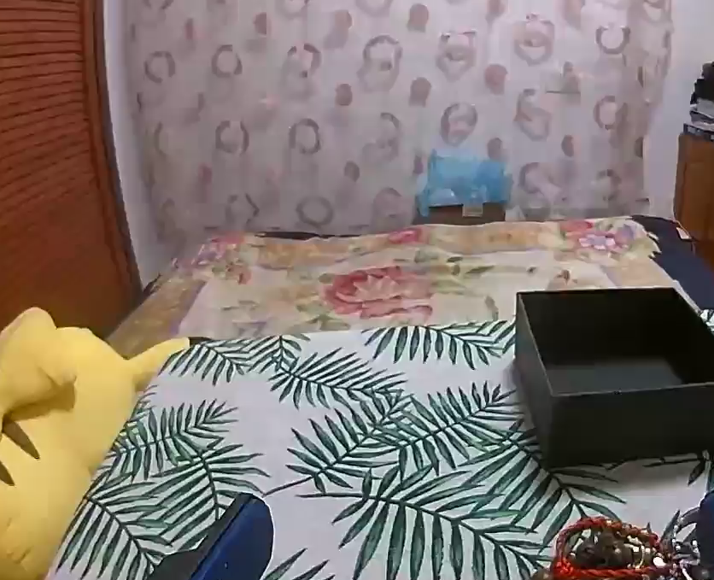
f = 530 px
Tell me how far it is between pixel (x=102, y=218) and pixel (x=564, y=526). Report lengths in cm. about 130.1 cm
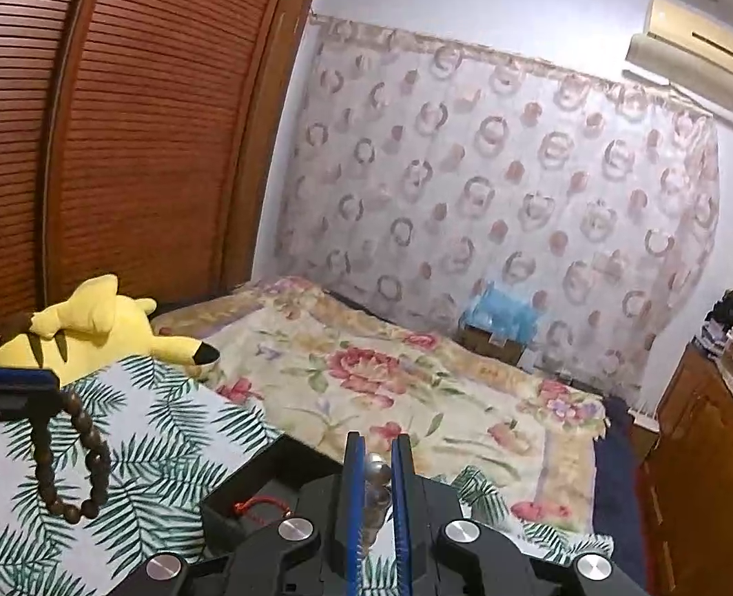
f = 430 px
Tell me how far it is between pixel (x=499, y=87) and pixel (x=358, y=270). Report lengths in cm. about 124.8 cm
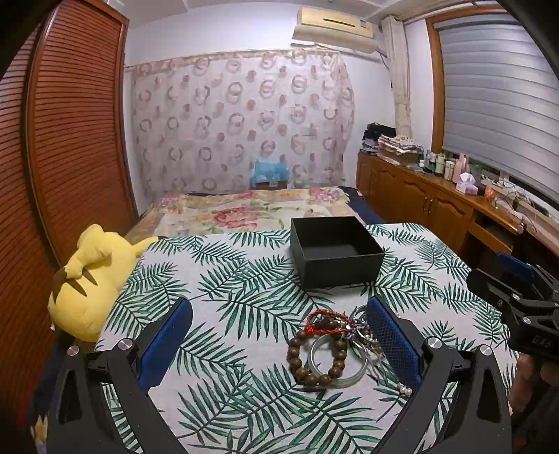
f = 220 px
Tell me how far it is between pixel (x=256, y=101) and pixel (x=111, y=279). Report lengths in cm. about 195.3 cm
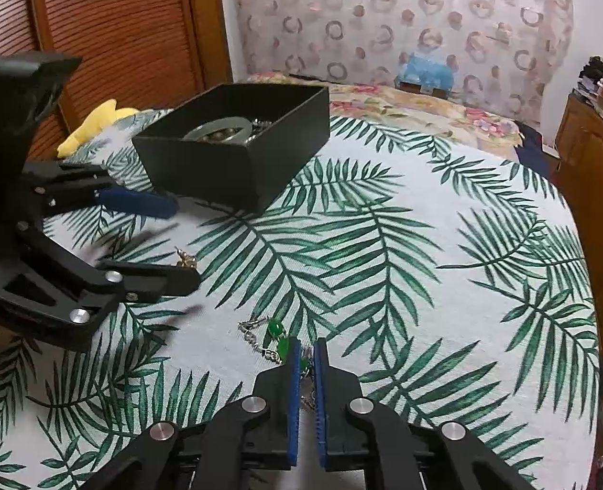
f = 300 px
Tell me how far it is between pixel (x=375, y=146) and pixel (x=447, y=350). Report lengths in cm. about 20.2 cm
